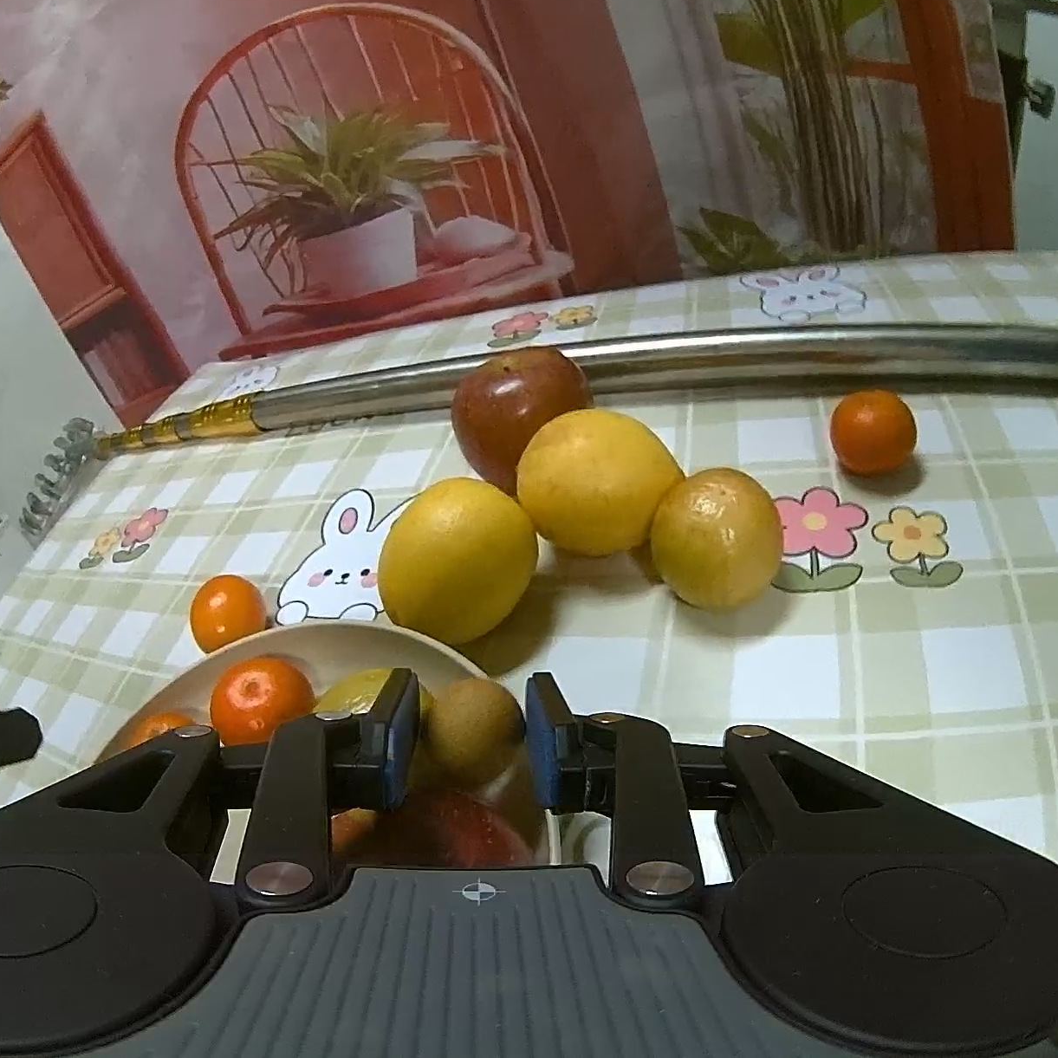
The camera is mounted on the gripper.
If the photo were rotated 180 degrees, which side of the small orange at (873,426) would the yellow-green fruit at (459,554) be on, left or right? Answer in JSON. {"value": "right"}
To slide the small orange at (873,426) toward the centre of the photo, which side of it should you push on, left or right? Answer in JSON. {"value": "right"}
